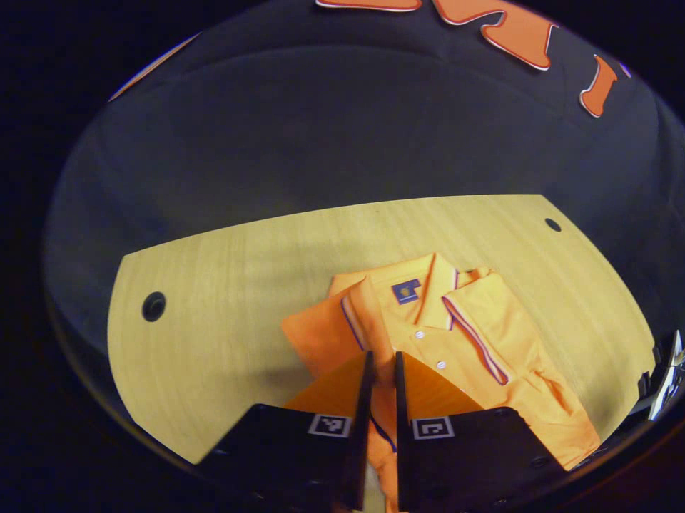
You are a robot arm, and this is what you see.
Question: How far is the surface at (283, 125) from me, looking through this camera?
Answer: ~254 mm

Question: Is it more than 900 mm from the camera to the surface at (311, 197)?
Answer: no

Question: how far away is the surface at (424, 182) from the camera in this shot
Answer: ~393 mm

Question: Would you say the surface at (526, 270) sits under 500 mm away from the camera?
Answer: yes

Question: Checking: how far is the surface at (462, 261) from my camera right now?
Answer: ~319 mm

